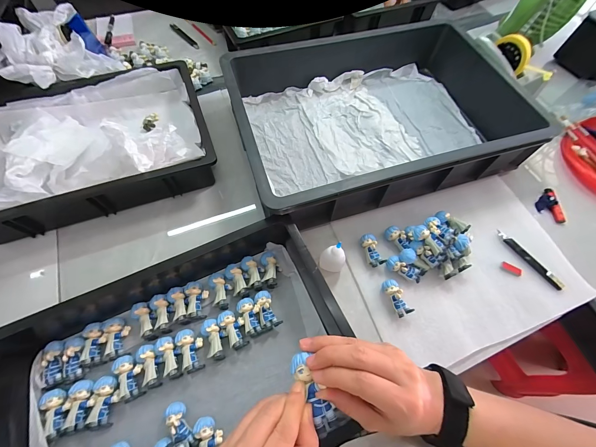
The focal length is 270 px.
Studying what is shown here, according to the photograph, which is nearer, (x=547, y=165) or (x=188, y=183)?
(x=188, y=183)

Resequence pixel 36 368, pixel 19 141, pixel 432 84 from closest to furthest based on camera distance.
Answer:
pixel 36 368 → pixel 19 141 → pixel 432 84

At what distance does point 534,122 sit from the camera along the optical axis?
53.6 centimetres

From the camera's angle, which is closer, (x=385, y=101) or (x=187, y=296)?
(x=187, y=296)

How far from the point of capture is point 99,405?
374 mm

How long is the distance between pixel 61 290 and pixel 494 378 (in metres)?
1.414

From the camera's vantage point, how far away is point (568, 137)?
655mm

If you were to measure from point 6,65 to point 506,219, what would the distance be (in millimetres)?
1052

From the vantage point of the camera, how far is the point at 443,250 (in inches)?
18.09

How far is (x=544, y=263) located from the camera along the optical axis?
1.655 ft

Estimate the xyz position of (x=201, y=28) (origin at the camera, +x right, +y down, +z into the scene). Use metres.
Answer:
(-0.290, -0.587, 0.810)

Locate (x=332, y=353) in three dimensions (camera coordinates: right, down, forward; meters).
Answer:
(0.028, 0.106, 0.219)

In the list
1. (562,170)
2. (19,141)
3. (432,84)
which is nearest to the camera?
(19,141)

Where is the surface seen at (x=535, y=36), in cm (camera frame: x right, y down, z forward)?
(65.1, -51.2, 73.9)

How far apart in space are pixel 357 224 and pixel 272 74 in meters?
0.414

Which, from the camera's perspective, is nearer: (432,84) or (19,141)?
(19,141)

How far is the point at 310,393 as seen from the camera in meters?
0.226

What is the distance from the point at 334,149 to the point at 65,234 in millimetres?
571

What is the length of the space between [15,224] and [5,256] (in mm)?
101

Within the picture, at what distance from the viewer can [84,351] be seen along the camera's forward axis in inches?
15.73

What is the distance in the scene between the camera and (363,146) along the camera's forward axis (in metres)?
0.625

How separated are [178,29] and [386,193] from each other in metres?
0.793

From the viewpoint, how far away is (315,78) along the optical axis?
674mm
